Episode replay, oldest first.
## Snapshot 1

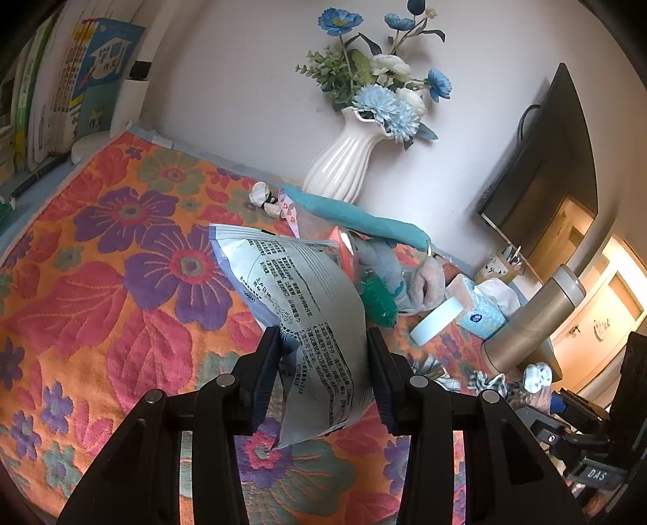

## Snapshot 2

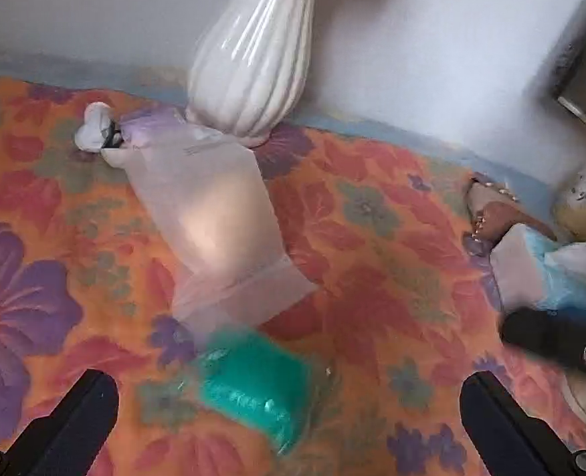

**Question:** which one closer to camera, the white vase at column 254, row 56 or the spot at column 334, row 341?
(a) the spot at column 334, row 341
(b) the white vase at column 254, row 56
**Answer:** (a) the spot at column 334, row 341

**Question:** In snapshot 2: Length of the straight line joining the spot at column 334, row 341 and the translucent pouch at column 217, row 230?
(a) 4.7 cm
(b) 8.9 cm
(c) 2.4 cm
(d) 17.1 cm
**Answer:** (b) 8.9 cm

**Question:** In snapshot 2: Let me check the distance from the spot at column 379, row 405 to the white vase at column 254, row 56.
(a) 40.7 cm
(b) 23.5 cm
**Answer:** (b) 23.5 cm

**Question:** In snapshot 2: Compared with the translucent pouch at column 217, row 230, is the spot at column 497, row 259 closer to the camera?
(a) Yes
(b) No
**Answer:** (b) No

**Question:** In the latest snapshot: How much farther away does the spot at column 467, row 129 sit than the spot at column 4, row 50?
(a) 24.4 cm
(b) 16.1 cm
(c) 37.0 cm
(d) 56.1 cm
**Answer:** (a) 24.4 cm

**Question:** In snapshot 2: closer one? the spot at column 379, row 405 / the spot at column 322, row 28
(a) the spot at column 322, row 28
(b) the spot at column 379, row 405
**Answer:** (b) the spot at column 379, row 405

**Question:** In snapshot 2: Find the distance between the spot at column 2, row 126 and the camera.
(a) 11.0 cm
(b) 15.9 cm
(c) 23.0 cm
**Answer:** (c) 23.0 cm

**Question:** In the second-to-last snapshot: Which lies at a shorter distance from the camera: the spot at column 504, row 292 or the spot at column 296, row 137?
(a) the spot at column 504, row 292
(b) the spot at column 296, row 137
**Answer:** (a) the spot at column 504, row 292

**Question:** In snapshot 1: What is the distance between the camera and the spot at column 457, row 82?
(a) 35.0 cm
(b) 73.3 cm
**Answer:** (a) 35.0 cm

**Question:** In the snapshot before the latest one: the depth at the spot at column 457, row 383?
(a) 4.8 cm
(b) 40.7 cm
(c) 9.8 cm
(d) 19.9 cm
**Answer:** (d) 19.9 cm

